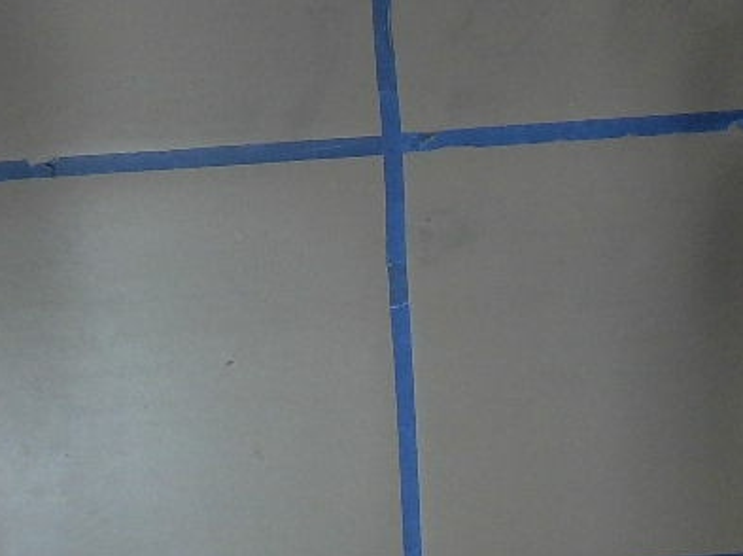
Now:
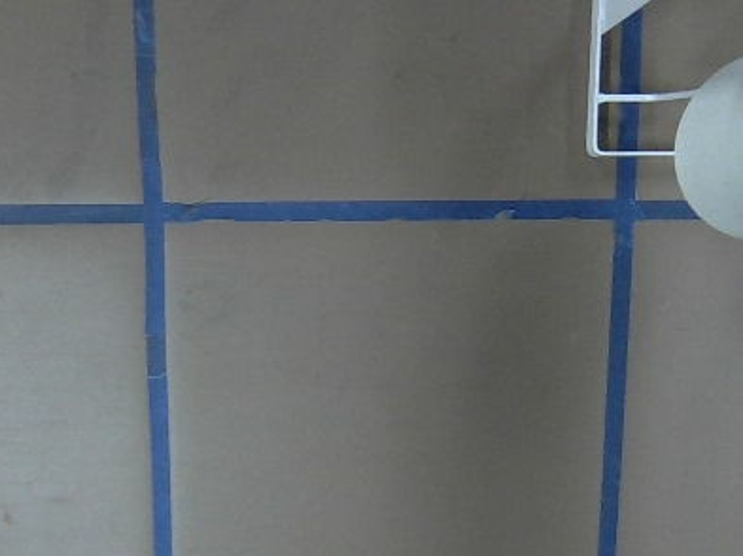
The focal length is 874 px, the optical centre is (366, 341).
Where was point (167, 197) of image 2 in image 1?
[405, 127]
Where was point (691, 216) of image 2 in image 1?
out of view
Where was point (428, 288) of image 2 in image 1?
[663, 201]
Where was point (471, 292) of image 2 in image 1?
[706, 202]
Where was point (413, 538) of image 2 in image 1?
[653, 450]
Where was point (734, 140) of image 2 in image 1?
out of view
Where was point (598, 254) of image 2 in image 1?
out of view
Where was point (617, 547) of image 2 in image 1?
out of view
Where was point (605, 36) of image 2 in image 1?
out of view
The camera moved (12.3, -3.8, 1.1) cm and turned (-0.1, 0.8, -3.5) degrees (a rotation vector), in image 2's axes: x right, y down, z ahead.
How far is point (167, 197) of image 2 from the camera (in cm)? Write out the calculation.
Match in image 1: (405, 127)
Lens distortion: small
Corrected for the turn = (405, 127) rotated by (0.1, -0.8, 3.5) degrees = (406, 128)
Disparity in x = 406 - 167 = 239 px
Pixels from centre = 406 - 366 = 40 px
Depth = (focal length · move right - pixels from centre · move ahead) / disparity = (874 · 12.3 - 40 · 1.1) / 239 = (10750.2 - 44) / 239 = 10706.2 / 239 = 44.8 cm
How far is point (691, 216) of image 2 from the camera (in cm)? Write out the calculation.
Match in image 1: out of view, so can't triangulate
Depth ≈ 44.2 cm
